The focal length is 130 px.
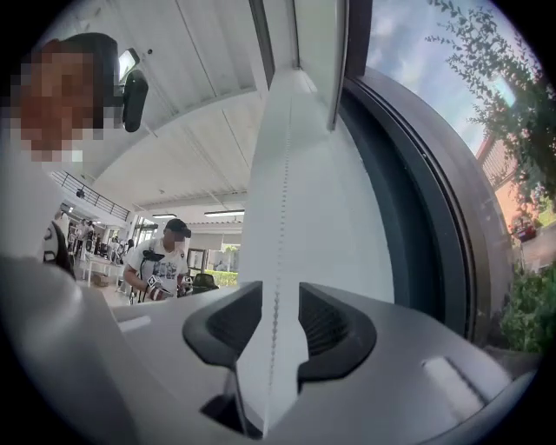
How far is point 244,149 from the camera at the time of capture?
6.079ft

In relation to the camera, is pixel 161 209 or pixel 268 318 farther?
pixel 161 209

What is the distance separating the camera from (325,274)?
16.9 centimetres

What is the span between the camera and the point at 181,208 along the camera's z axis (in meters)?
3.25

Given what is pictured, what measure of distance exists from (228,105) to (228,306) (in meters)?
1.86

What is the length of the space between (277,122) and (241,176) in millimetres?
2358

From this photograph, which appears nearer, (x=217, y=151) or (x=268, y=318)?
(x=268, y=318)

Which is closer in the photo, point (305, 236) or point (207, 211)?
point (305, 236)

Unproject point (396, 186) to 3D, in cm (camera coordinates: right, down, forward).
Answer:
(18.6, -5.4, 16.4)

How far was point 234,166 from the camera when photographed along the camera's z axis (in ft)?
7.17

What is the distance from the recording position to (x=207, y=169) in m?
2.24

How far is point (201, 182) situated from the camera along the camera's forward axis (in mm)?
2564

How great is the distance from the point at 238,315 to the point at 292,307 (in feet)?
0.36

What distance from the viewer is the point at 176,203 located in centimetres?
323.6

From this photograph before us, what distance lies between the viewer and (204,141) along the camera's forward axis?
1633 millimetres

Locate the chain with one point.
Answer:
(282,217)

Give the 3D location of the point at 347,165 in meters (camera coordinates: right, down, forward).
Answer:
(0.134, -0.109, 0.233)

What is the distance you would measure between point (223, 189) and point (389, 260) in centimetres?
318.8
